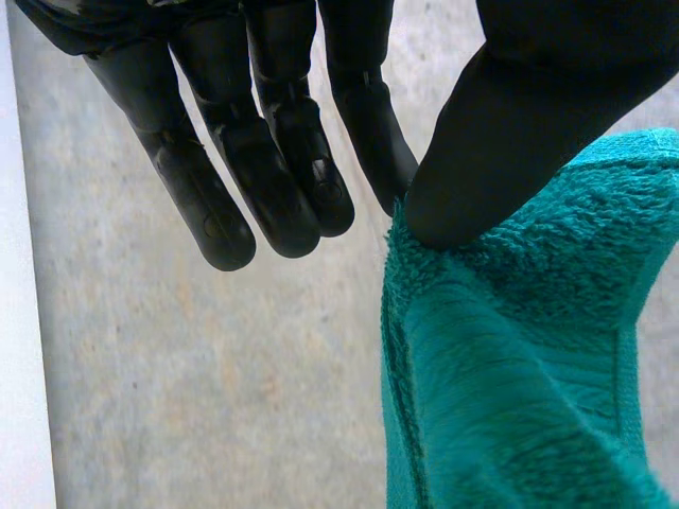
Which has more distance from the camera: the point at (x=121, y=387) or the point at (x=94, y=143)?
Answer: the point at (x=94, y=143)
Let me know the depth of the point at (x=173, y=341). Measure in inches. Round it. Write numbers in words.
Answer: twenty-six inches
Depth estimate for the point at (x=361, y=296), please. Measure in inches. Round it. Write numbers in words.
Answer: twenty-eight inches
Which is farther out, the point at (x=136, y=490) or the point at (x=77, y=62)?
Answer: the point at (x=77, y=62)
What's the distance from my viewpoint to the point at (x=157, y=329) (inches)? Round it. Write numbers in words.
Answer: twenty-six inches
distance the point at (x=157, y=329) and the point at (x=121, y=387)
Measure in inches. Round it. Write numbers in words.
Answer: four inches
